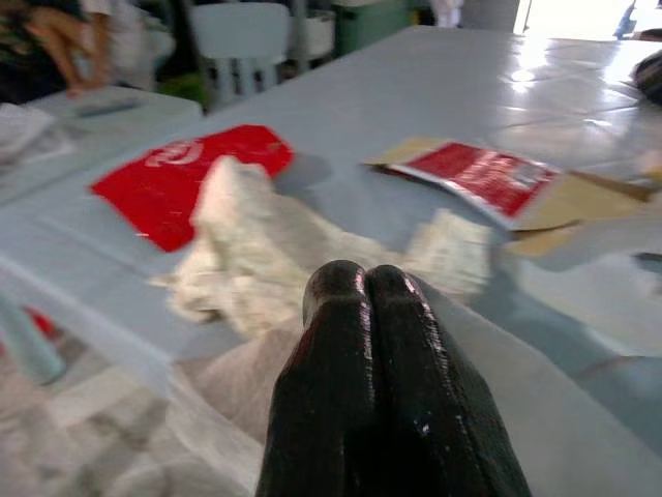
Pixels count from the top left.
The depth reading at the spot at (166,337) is 0.19 m.
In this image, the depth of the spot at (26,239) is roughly 0.26 m.
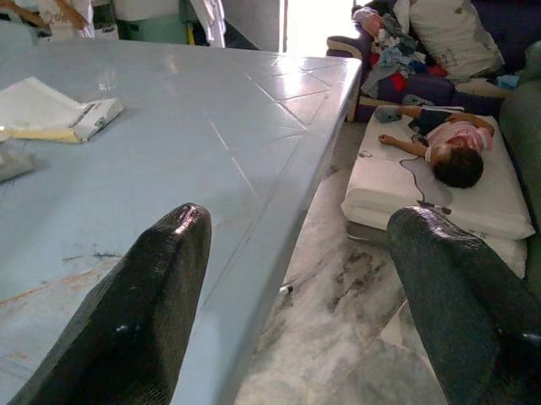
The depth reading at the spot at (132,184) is 0.32 m.
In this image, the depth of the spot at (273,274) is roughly 0.23 m.
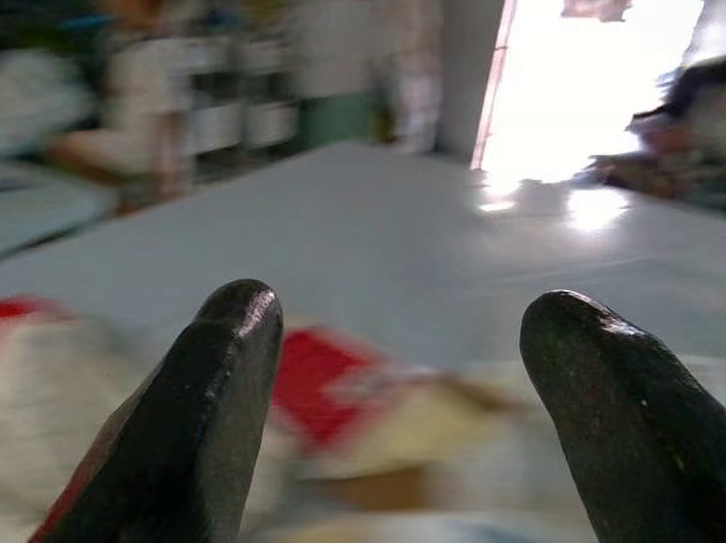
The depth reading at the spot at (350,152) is 0.88 m.
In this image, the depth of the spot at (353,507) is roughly 0.22 m.
